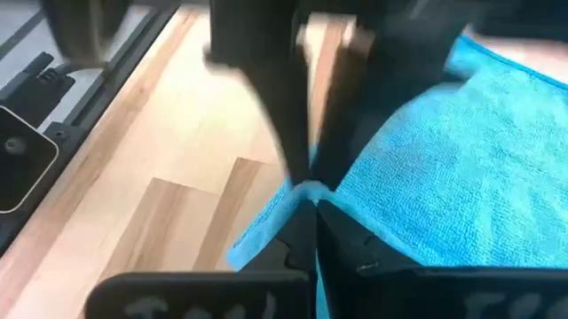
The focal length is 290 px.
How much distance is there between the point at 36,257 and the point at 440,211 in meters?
0.213

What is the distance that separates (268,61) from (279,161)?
9.5 centimetres

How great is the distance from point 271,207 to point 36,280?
0.121m

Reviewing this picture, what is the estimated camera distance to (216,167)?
0.170 metres

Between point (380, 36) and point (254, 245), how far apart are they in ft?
0.364

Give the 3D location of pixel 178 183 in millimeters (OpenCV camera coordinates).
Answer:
(-61, 13, 165)

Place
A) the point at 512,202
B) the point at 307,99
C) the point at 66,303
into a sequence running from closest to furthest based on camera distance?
the point at 307,99 → the point at 66,303 → the point at 512,202

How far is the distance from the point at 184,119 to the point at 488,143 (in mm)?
192

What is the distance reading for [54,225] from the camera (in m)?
0.154

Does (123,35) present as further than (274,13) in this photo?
Yes

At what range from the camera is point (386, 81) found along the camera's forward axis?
0.086 metres

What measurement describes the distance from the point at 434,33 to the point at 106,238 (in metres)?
0.170

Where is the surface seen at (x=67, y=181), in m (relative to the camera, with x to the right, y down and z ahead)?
(-0.127, 0.012, 0.166)

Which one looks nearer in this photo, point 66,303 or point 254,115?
point 66,303

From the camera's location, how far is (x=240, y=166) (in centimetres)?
17.0

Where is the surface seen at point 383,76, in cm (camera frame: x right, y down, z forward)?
(2.9, -2.5, 8.5)

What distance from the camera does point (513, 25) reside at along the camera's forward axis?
0.075 m

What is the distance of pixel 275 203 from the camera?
0.515 feet

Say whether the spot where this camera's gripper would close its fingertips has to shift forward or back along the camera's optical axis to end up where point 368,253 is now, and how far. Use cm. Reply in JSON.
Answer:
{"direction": "back", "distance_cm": 4.4}

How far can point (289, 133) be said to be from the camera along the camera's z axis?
102 millimetres

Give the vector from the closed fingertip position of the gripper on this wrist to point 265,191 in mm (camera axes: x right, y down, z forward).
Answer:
(-21, -1, 54)

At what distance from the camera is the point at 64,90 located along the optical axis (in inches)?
6.67

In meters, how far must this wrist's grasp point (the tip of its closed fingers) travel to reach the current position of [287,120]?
0.035

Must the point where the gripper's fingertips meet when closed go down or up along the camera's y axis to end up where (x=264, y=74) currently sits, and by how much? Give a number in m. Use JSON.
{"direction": "up", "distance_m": 0.044}

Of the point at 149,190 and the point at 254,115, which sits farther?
the point at 254,115

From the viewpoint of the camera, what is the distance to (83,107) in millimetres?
190

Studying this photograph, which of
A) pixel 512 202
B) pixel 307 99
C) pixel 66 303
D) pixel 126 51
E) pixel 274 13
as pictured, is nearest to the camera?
pixel 274 13
